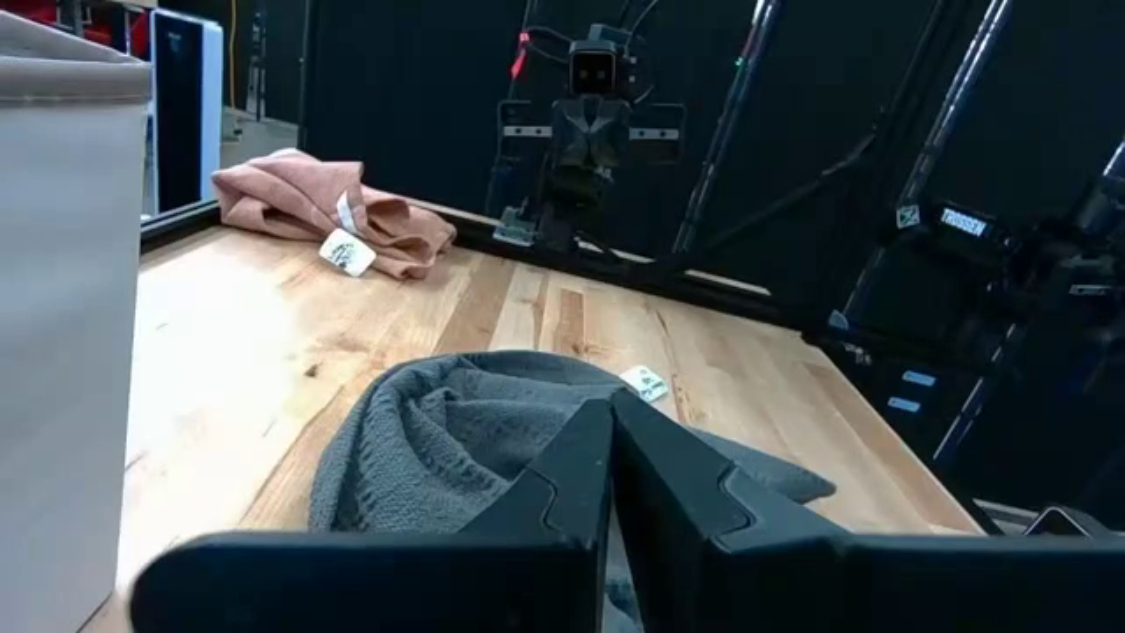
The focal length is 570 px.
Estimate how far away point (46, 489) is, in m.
0.163
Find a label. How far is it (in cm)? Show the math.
Location: (345, 252)
Endpoints: (326, 239), (367, 266)
Apparent span = √((367 − 326)² + (266 − 239)²) = 49 px
Actual span ≈ 5.2 cm
Distance from the camera = focal length × actual span / apparent span = 570 × 5.2 / 49 = 60.5 cm
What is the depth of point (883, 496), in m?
0.437
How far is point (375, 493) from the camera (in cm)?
24.2
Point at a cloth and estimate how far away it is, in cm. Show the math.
Location: (290, 196)
Endpoints: (221, 170), (449, 242)
Apparent span = √((449 − 221)² + (242 − 170)²) = 239 px
Actual span ≈ 24.5 cm
Distance from the camera = focal length × actual span / apparent span = 570 × 24.5 / 239 = 58.4 cm
